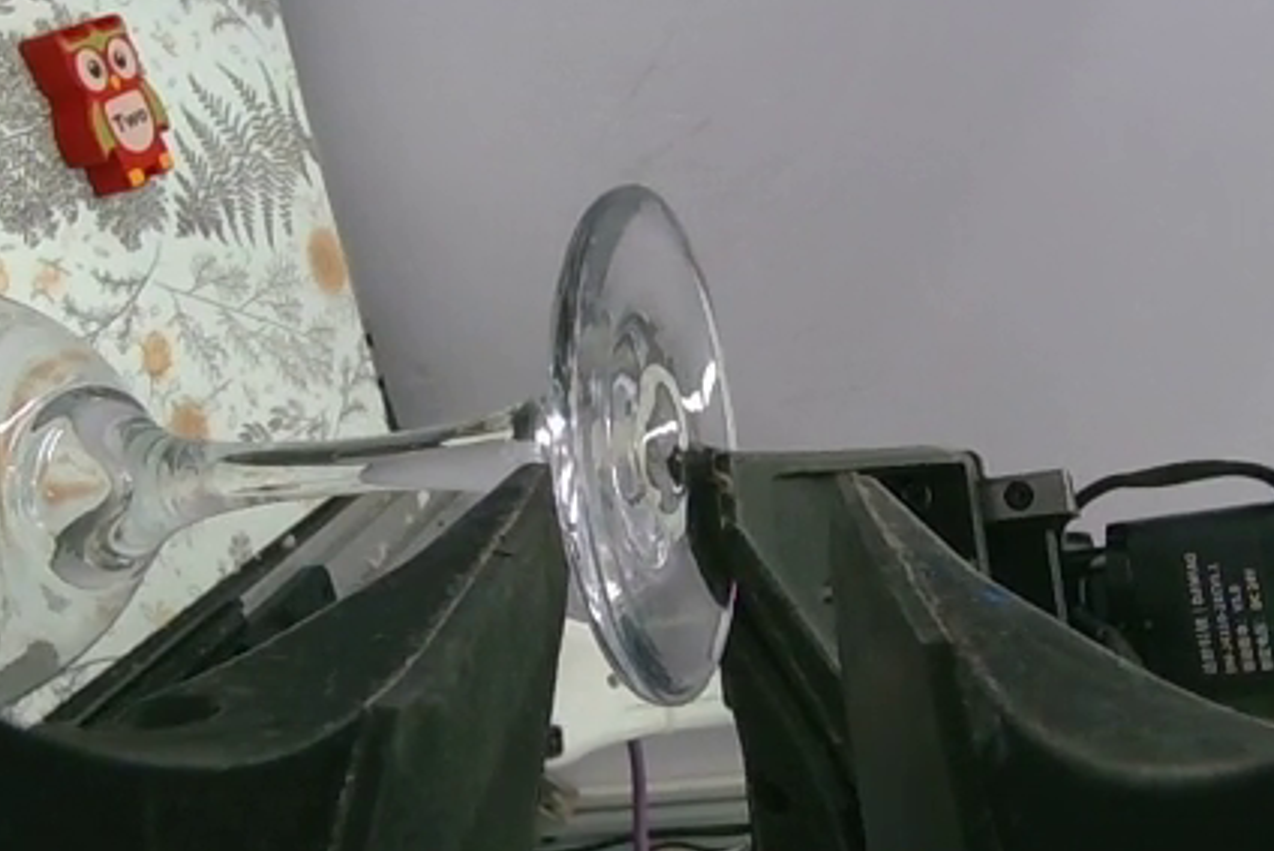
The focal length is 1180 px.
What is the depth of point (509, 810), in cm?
10.4
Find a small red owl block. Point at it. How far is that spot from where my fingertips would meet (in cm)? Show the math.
Where the fingertips would meet: at (698, 496), depth: about 14.9 cm
Small red owl block: at (109, 115), depth: about 49.5 cm
Forward = object depth - fingertip depth = 49.5 - 14.9 = 34.6 cm
Right of the fingertips: about -25.3 cm
Down from the fingertips: about -11.9 cm
Total distance = sqrt(forward^2 + right^2 + down^2) = sqrt(34.6^2 + (-25.3)^2 + (-11.9)^2) = 44.5 cm
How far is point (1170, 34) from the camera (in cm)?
64.0
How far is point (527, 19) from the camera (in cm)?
70.5
